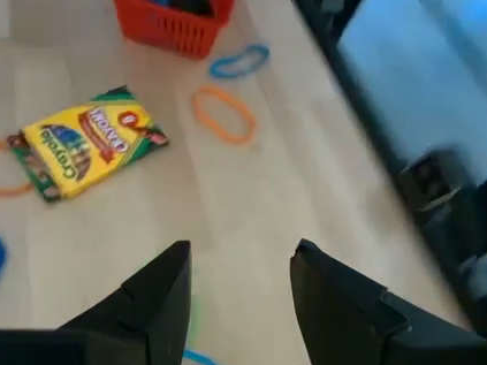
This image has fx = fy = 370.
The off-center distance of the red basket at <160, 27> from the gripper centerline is 0.051 m to the left.
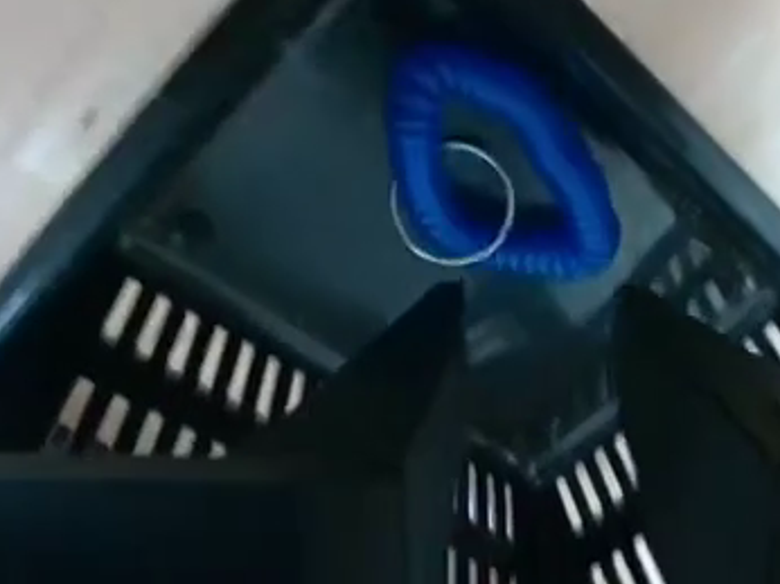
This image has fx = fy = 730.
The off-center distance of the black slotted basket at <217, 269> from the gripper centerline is 0.062 m to the left.
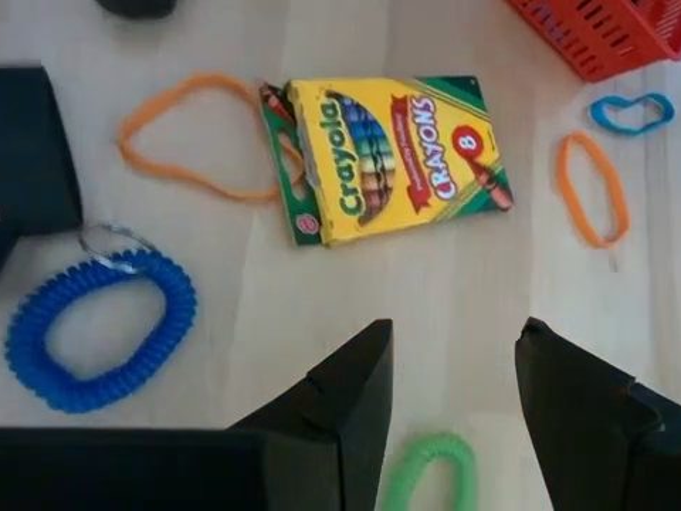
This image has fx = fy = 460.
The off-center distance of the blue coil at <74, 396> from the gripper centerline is 0.114 m to the left.
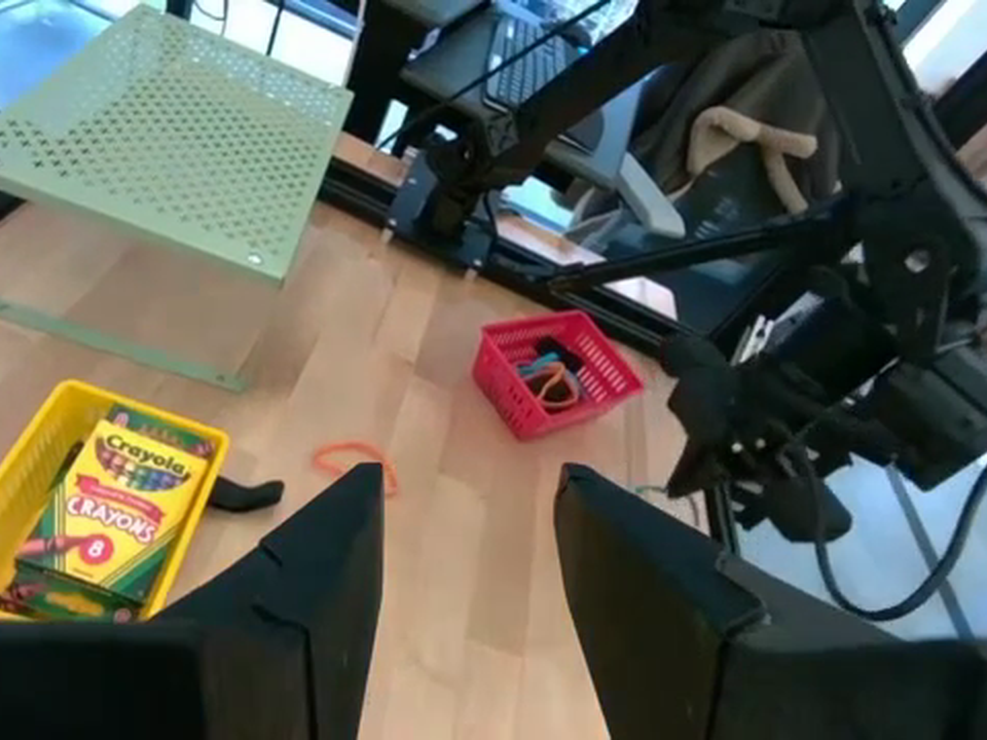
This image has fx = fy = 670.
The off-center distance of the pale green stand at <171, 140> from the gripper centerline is 0.172 m to the left.
